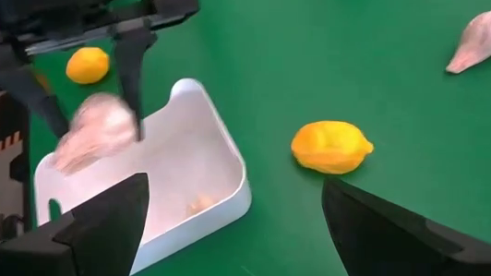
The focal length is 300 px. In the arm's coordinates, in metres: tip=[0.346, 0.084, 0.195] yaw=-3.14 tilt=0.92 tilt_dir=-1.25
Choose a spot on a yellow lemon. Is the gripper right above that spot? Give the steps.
Yellow lemon: pixel (331, 147)
Spot straight below the gripper: (305, 253)
Error right in the picture ≈ 0.038 m
Error up in the picture ≈ 0.082 m
Picture right, in the arm's axes = (cos(yaw), sin(yaw)) = (cos(-3.14), sin(-3.14)) = (-1.000, -0.002)
Picture up, in the arm's axes = (-sin(yaw), cos(yaw)) = (0.002, -1.000)
Move = error right · picture right + error up · picture up = 0.038 · (-1.000, -0.002) + 0.082 · (0.002, -1.000) = (-0.038, -0.082) m
New position = tip + move = (0.346, 0.084) + (-0.038, -0.082) = (0.308, 0.002) m
Distance to move = √((-0.038)² + (-0.082)²) = 0.090 m
Lined up (within 0.02 m)? 0.090 ≥ 0.02, so no
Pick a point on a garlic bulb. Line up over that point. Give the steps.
Garlic bulb: pixel (483, 35)
Spot straight below the gripper: (305, 253)
Error right in the picture ≈ 0.190 m
Error up in the picture ≈ 0.182 m
Picture right, in the arm's axes = (cos(yaw), sin(yaw)) = (cos(-3.14), sin(-3.14)) = (-1.000, -0.002)
Picture up, in the arm's axes = (-sin(yaw), cos(yaw)) = (0.002, -1.000)
Move = error right · picture right + error up · picture up = 0.190 · (-1.000, -0.002) + 0.182 · (0.002, -1.000) = (-0.190, -0.182) m
New position = tip + move = (0.346, 0.084) + (-0.190, -0.182) = (0.156, -0.098) m
Distance to move = √((-0.190)² + (-0.182)²) = 0.263 m
Lined up before the move (within 0.02 m)? 0.263 ≥ 0.02, so no
